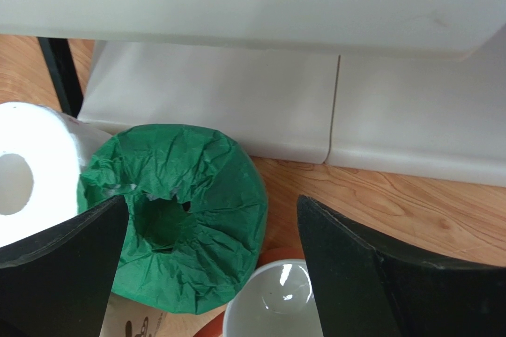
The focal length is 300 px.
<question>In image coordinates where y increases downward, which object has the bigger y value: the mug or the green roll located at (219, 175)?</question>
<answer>the mug</answer>
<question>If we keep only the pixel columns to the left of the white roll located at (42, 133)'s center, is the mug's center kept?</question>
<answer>no</answer>
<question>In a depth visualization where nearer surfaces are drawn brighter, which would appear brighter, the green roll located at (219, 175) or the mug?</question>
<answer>the green roll</answer>
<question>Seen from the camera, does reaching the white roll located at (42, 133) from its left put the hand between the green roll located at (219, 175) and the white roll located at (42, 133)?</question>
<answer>no</answer>
